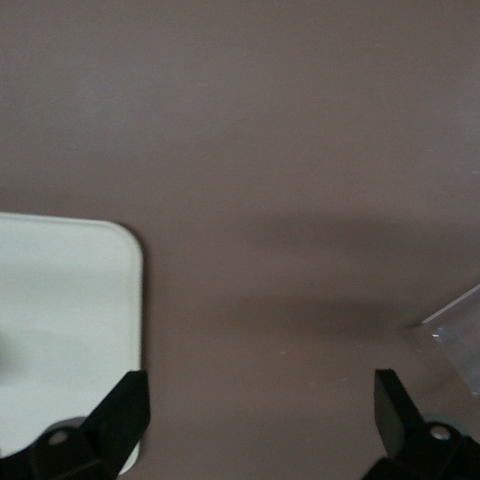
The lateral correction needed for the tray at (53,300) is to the left.
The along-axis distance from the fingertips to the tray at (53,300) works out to 0.202 meters.
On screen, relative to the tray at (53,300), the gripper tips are lower.
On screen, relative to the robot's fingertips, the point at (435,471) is lower.
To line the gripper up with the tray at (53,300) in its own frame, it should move 0.212 meters left and 0.029 meters down.
